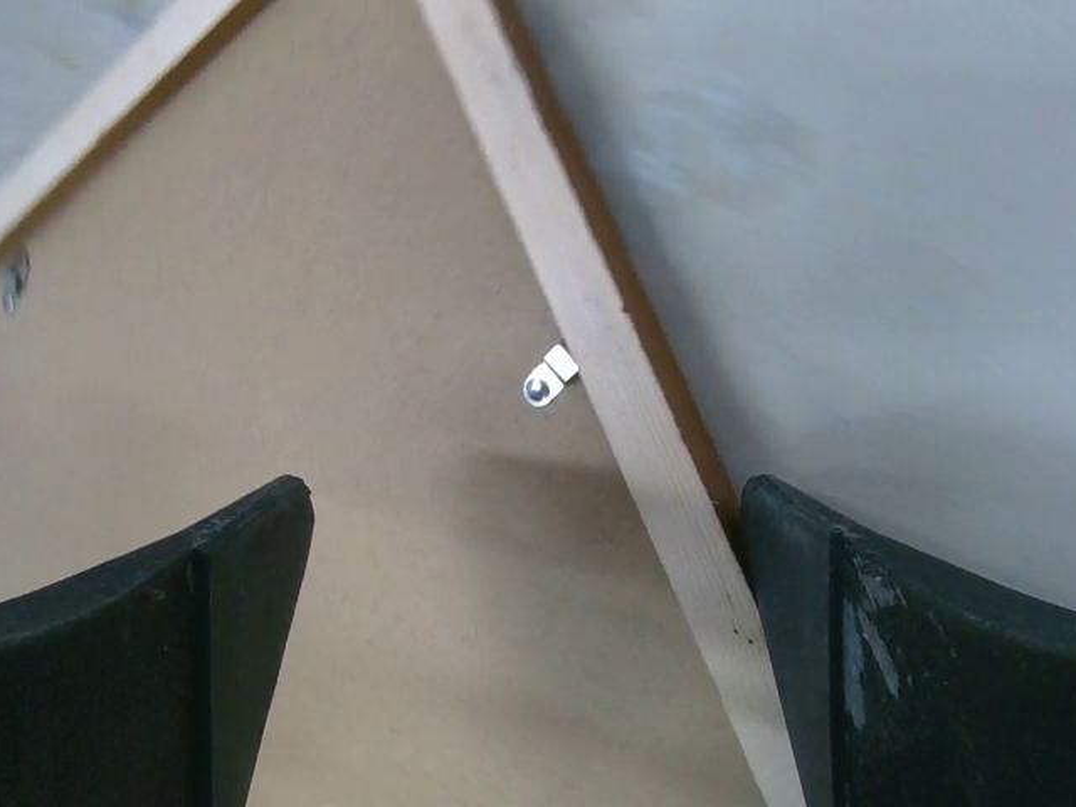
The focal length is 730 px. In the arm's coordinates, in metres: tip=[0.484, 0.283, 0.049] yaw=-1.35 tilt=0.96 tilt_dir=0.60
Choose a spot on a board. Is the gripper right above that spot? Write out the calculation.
Board: pixel (224, 387)
Where the gripper would land: (568, 478)
Error right in the picture: about -0.111 m
Error up in the picture: about 0.022 m
Picture right, in the arm's axes = (cos(yaw), sin(yaw)) = (cos(-1.35), sin(-1.35)) = (0.219, -0.976)
Picture up, in the arm's axes = (-sin(yaw), cos(yaw)) = (0.976, 0.219)
Move = error right * picture right + error up * picture up = -0.111 * (0.219, -0.976) + 0.022 * (0.976, 0.219) = (-0.003, 0.113) m
Target = tip + move = (0.484, 0.283) + (-0.003, 0.113) = (0.481, 0.396) m
Distance to move = sqrt((-0.003)^2 + 0.113^2) = 0.113 m
Lined up (within 0.02 m)? 0.113 >= 0.02, so no
